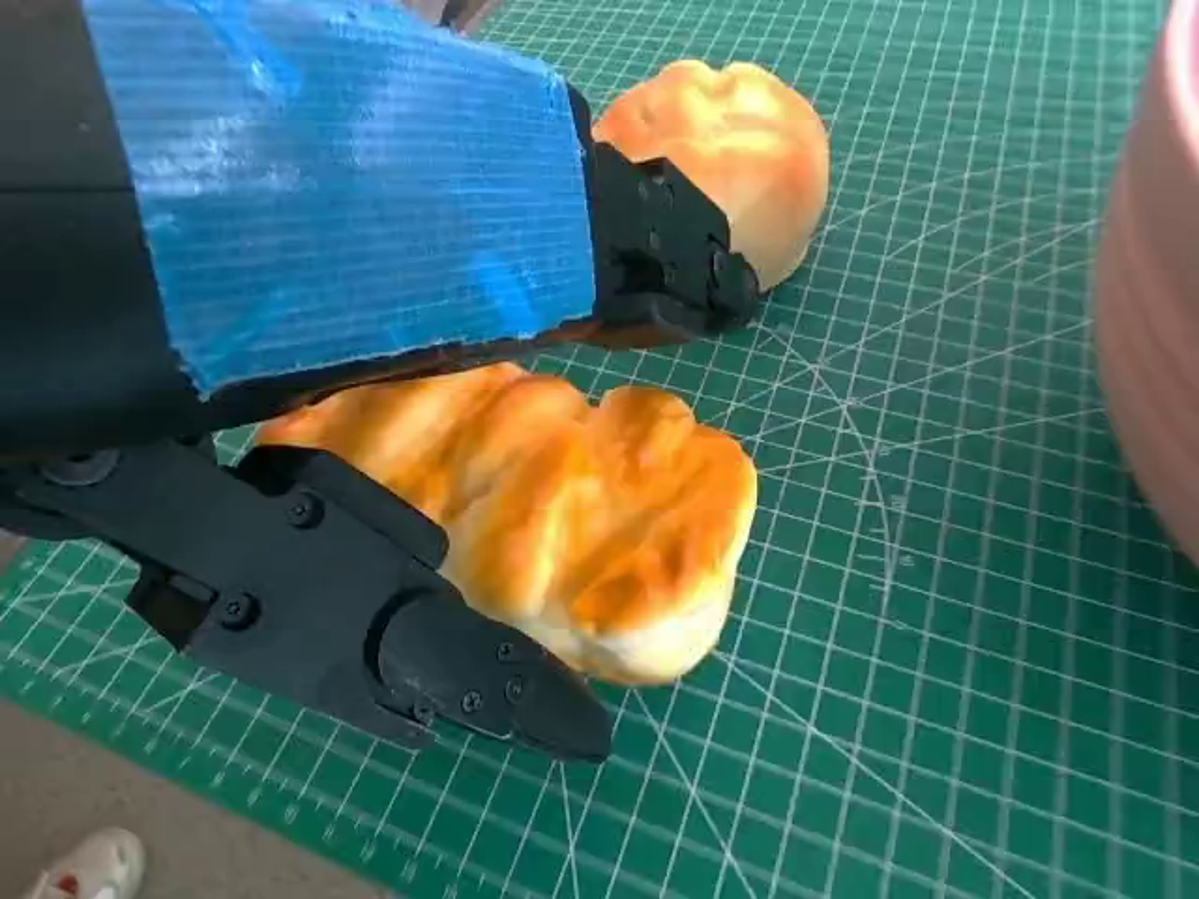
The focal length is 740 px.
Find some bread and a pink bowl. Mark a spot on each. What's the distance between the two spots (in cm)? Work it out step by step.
Bread: at (739, 132), depth ≈ 19.2 cm
Pink bowl: at (1147, 276), depth ≈ 11.8 cm
Difference across the image ≈ 7.6 cm
Depth difference = 19.2 - 11.8 = 7.4 cm
Straight-line distance = √(difference across the image² + depth difference²) = √(7.6² + 7.4²) = 10.6 cm
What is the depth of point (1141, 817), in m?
0.14
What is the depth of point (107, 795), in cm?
15.7
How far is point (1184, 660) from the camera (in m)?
0.15
